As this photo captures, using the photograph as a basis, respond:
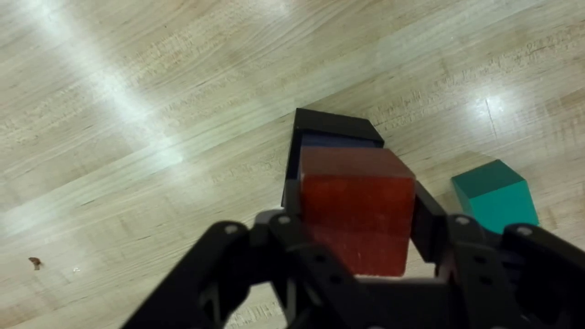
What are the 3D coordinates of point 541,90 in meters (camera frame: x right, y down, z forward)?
(0.211, -0.063, 0.286)

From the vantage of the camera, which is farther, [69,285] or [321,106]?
[69,285]

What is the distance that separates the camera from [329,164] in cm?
15.7

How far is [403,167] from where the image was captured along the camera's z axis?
155mm

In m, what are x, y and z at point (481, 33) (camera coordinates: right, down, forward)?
(0.154, -0.107, 0.273)

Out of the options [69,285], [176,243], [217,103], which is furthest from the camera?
[69,285]

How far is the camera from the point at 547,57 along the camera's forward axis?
277 mm

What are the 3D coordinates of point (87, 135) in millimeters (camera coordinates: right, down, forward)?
(-199, -29, 326)

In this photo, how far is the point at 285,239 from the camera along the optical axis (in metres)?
0.11

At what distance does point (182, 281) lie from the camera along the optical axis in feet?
0.30

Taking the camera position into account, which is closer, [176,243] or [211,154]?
[211,154]

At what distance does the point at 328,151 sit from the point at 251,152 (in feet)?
0.51

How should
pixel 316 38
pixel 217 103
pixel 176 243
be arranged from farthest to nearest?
1. pixel 176 243
2. pixel 217 103
3. pixel 316 38

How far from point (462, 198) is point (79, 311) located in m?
0.45

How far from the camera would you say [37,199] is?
1.168 ft

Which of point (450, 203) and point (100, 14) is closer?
point (100, 14)

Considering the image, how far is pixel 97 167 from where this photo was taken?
0.34m

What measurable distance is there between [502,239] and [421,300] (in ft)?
0.17

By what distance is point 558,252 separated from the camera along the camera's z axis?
0.10 meters

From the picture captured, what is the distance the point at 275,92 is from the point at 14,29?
0.23 m

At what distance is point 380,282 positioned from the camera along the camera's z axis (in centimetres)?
9.4

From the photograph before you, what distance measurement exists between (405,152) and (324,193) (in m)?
0.19

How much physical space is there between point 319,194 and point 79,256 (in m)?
0.36
